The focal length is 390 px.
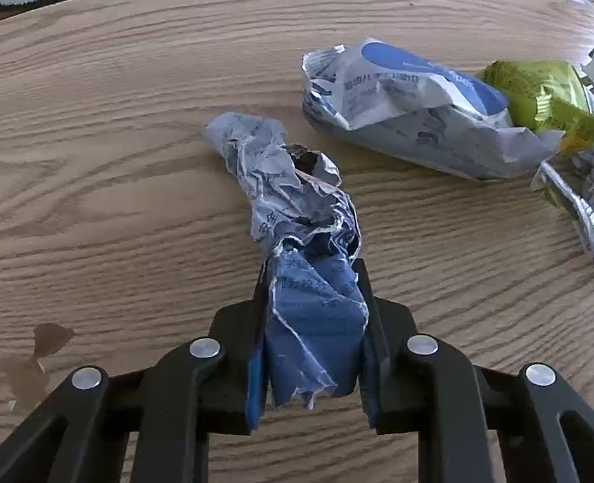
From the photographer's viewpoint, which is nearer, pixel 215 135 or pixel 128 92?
pixel 215 135

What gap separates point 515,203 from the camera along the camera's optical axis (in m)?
0.17

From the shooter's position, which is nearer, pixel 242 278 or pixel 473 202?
pixel 242 278

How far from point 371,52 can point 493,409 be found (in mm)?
145

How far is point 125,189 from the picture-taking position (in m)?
0.16

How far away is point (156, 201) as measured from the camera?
0.529 feet

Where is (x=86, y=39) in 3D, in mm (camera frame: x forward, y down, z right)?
(215, -133, -149)

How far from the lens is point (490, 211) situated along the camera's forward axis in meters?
0.17

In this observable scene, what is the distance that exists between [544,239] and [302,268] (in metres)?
0.14

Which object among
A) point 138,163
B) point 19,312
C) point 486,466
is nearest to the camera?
point 486,466

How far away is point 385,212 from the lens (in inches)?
6.57

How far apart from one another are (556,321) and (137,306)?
0.18 meters

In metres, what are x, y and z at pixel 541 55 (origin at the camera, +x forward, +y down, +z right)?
(0.249, -0.146, 0.205)

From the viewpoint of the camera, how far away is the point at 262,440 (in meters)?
0.12

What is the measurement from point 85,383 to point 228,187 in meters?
0.11

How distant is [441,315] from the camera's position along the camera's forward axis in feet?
0.48

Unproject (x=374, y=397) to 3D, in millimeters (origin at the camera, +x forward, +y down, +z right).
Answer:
(75, 33, 16)

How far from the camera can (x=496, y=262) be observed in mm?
158

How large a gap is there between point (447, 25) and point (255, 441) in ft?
0.97

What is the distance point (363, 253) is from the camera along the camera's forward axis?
0.514ft

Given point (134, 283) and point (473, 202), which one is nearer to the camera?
point (134, 283)

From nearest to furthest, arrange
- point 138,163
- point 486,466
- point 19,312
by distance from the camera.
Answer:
point 486,466
point 19,312
point 138,163
